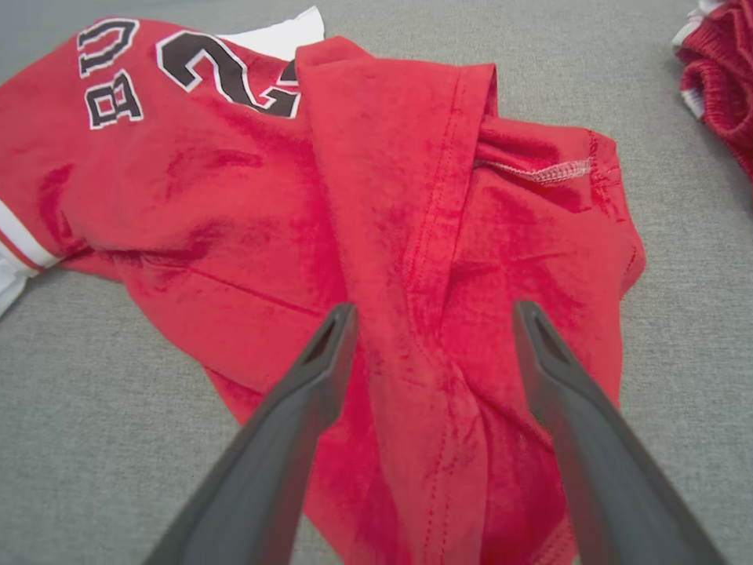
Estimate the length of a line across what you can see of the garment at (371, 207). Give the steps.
True span ≈ 20.6 cm
Opposite edges: (218, 389), (492, 66)
Apparent span = √((492 − 218)² + (389 − 66)²) = 424 px
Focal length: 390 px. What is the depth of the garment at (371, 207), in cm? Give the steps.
Distance from the camera = focal length × true span / apparent span = 390 × 20.6 / 424 = 18.9 cm
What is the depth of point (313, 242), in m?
0.17
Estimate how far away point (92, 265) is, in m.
0.20
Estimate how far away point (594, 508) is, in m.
0.06
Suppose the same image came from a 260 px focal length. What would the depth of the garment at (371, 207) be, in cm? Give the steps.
Distance from the camera = focal length × true span / apparent span = 260 × 20.6 / 424 = 12.6 cm
